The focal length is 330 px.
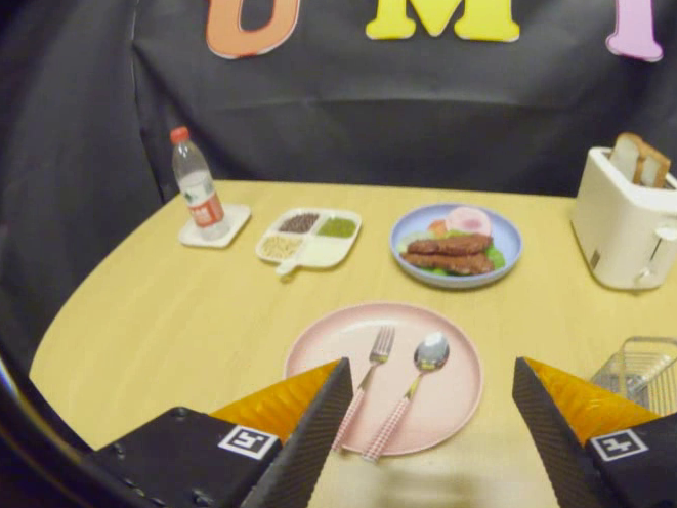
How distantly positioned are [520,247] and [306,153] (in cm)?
58.2

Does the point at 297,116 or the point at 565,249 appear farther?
the point at 297,116

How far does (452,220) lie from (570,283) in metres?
0.23

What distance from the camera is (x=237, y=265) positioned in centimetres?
53.3

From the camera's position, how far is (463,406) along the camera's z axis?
275 mm

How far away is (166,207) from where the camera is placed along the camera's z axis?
30.22 inches

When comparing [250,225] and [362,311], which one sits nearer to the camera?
[362,311]

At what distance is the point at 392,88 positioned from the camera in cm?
65.1

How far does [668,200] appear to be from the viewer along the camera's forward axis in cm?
24.9

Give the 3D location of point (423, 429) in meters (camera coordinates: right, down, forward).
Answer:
(0.062, 0.192, 0.263)

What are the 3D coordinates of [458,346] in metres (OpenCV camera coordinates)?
(0.123, 0.119, 0.331)

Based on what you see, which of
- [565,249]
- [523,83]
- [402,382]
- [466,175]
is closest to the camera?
[402,382]

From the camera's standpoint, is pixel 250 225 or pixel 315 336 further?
pixel 250 225

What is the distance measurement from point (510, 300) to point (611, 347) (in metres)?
0.16

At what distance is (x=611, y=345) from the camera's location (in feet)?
0.93

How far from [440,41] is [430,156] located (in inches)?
12.51

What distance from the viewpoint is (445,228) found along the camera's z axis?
1.707 feet

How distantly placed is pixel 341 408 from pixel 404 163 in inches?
28.15

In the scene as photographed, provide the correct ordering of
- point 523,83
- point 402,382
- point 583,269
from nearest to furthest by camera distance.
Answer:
1. point 402,382
2. point 583,269
3. point 523,83

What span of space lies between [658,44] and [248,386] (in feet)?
3.61

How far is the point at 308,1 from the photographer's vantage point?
0.56m

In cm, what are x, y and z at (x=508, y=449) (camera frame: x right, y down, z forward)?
(13.2, 21.7, 22.5)

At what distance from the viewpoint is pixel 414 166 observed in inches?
29.44
